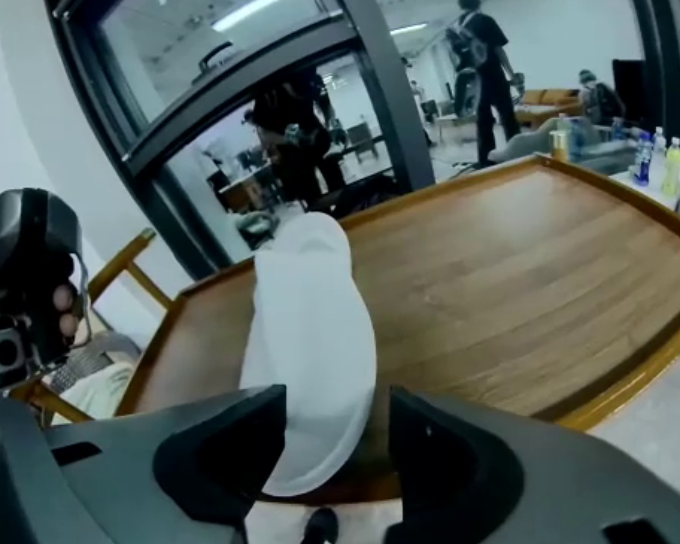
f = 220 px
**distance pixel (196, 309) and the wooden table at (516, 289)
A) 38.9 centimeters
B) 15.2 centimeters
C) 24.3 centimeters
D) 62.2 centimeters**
A)

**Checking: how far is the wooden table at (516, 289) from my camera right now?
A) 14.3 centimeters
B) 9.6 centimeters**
A)

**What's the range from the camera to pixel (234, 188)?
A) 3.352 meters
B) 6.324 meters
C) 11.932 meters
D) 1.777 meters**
A)

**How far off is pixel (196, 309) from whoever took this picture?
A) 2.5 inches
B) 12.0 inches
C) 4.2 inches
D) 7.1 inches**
B)

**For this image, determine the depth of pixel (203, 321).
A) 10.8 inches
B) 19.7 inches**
A)

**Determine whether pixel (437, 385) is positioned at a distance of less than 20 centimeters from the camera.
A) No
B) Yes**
B)

